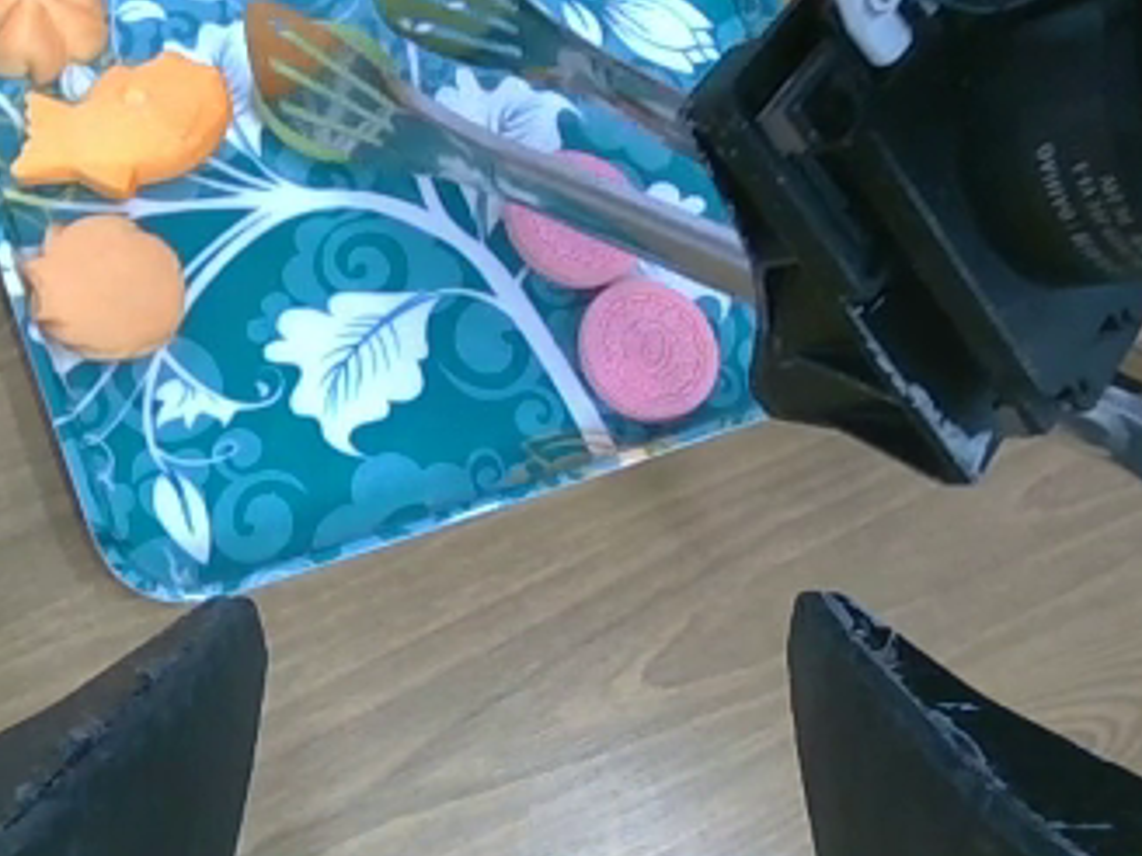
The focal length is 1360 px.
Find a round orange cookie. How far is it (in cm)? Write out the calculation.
Location: (102, 280)
Opposite edges: (29, 288), (182, 288)
Size in the image = 182 - 29 = 153 px
Physical size ≈ 3.8 cm
Distance from the camera = focal length × physical size / size in the image = 1360 × 3.8 / 153 = 33.8 cm
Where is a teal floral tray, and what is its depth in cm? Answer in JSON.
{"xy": [367, 384], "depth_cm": 38.0}
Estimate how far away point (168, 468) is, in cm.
35.6
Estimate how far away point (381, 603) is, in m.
0.367
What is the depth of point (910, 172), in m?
0.236
